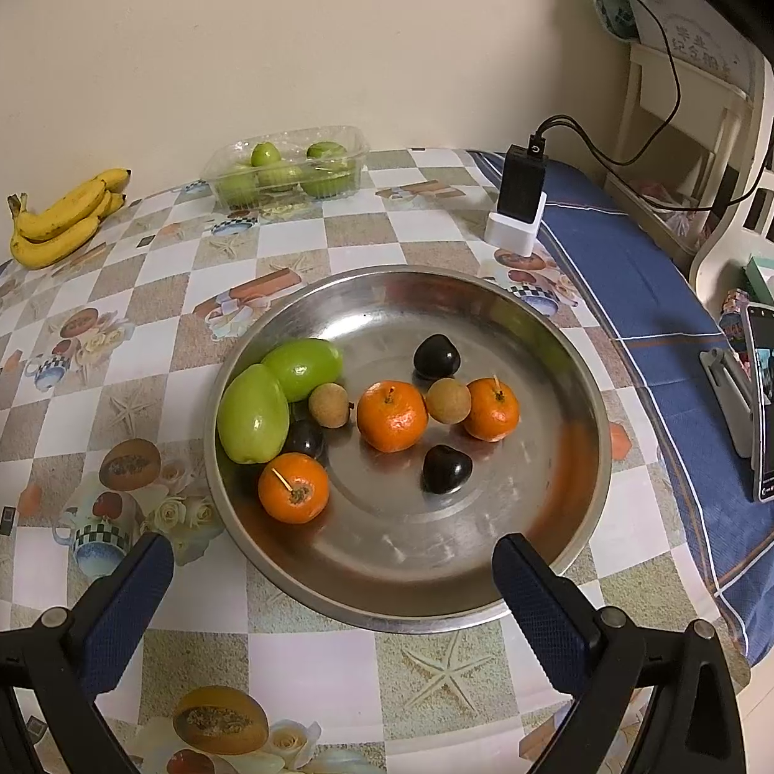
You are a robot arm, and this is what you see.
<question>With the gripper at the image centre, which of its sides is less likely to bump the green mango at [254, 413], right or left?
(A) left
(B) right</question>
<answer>B</answer>
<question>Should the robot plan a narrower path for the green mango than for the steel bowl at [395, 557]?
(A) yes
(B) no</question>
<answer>A</answer>
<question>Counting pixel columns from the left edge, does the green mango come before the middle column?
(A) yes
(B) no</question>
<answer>A</answer>
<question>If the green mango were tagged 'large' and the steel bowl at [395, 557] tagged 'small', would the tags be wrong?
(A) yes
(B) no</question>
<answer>A</answer>
